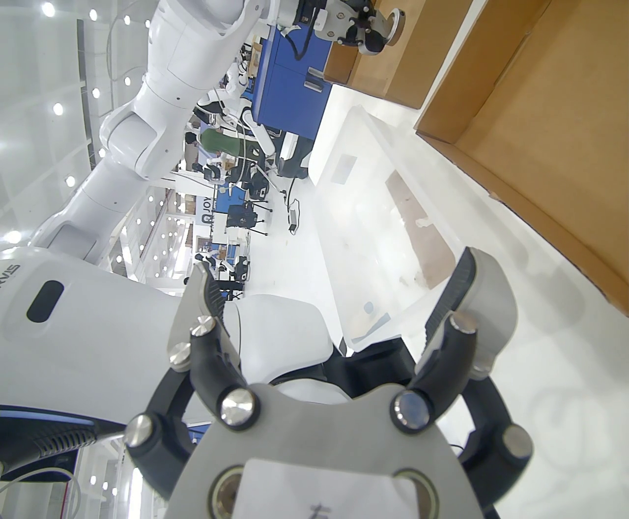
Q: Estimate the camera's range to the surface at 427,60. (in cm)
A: approximately 31.2 cm
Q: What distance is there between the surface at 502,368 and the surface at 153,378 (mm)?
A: approximately 440 mm
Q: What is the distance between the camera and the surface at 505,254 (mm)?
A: approximately 238 mm
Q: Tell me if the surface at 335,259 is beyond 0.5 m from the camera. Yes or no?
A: no
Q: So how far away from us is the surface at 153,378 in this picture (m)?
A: approximately 0.320 m
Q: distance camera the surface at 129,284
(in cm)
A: approximately 38.0 cm
